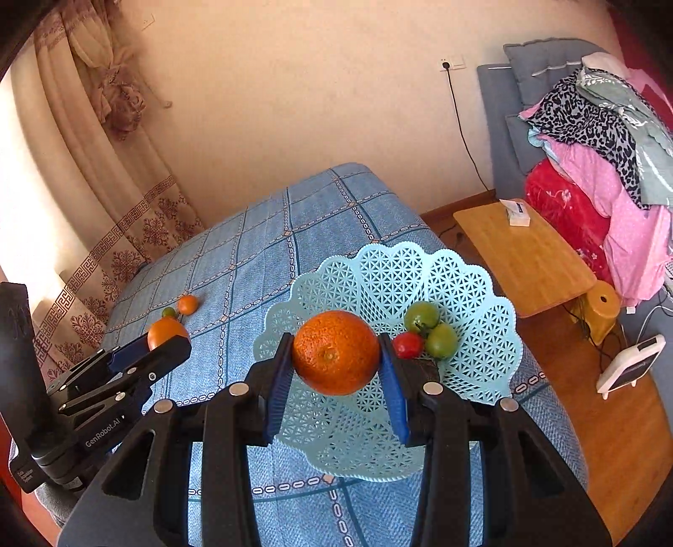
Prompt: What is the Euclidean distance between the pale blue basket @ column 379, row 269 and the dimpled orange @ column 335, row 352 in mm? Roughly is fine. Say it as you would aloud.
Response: one hundred seventy-nine millimetres

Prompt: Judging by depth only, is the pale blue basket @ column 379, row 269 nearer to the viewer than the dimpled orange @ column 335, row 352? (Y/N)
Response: N

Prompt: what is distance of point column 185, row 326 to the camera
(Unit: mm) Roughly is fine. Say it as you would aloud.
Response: three hundred ninety-six millimetres

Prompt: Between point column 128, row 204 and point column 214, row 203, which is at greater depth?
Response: point column 214, row 203

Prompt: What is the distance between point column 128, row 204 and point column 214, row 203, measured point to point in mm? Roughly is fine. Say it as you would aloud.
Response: five hundred thirty-three millimetres

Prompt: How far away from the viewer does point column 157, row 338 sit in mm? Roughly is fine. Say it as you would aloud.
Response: one hundred fifty-two millimetres

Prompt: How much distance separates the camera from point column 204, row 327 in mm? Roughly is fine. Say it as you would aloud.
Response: three hundred seventy-eight millimetres

